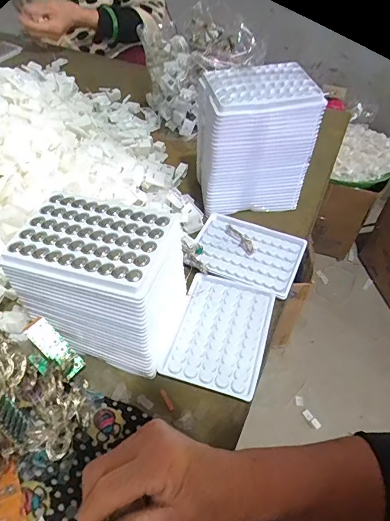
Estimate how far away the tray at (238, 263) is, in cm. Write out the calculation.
Endpoints: (197, 234), (297, 271)
True size ≈ 13.1 cm
Size in the image = √((297 - 197)² + (271 - 234)²) = 107 px
Focal length ≈ 380 px
Depth = focal length × true size / size in the image = 380 × 13.1 / 107 = 46.5 cm
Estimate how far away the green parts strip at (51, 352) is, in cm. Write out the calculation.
Endpoints: (26, 327), (72, 378)
True size ≈ 6.5 cm
Size in the image = √((72 - 26)² + (378 - 327)²) = 69 px
Depth = focal length × true size / size in the image = 380 × 6.5 / 69 = 35.8 cm
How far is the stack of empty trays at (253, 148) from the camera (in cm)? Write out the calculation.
Endpoints: (261, 64), (261, 212)
True size ≈ 19.2 cm
Size in the image = 212 - 64 = 148 px
Depth = focal length × true size / size in the image = 380 × 19.2 / 148 = 49.3 cm
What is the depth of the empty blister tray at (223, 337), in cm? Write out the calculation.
Endpoints: (237, 282), (204, 387)
True size ≈ 11.6 cm
Size in the image = √((237 - 204)² + (387 - 282)²) = 110 px
Depth = focal length × true size / size in the image = 380 × 11.6 / 110 = 40.1 cm
